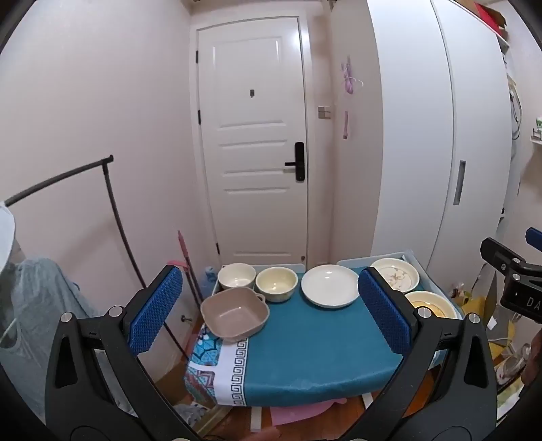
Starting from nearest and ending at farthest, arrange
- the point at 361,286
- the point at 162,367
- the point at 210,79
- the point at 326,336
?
the point at 361,286 < the point at 326,336 < the point at 162,367 < the point at 210,79

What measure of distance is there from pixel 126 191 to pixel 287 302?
794 mm

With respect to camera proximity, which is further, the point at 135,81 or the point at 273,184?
the point at 273,184

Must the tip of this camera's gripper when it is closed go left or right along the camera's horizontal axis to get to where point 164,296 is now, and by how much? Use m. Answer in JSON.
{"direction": "left", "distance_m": 0.051}

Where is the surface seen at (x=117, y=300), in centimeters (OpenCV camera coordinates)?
(-64.4, 35.7, 64.9)

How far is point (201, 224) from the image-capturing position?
1.548 metres

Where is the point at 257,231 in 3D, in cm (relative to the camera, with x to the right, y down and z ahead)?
(-9.4, 12.0, 160.1)

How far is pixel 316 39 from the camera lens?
1.023 m

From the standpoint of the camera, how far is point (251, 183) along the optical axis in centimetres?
145.8

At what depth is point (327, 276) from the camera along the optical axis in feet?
2.075

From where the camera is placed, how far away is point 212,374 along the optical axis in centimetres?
34.7

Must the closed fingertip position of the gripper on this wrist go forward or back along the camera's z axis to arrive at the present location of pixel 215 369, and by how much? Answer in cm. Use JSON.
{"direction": "forward", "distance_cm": 23.1}

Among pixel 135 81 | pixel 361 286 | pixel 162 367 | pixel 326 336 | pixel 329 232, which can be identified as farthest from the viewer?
pixel 329 232

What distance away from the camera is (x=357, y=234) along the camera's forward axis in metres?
0.911

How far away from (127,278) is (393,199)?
44.52 inches

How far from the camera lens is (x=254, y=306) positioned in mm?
515

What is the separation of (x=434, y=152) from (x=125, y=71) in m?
1.329

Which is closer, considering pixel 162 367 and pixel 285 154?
pixel 162 367

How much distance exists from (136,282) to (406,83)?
136.7 centimetres

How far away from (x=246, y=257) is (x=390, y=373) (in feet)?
4.837

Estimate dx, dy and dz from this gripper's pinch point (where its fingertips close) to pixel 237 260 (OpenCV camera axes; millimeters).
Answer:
(-275, 341, 1596)

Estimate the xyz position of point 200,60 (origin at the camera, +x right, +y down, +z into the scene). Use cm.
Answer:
(-50.1, -111.5, 113.3)

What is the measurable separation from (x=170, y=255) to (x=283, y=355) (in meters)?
0.956

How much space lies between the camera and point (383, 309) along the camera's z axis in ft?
0.256

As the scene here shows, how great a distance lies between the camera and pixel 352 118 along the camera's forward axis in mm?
883

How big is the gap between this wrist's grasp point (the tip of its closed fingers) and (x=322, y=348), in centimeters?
41.7

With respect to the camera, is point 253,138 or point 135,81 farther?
point 253,138
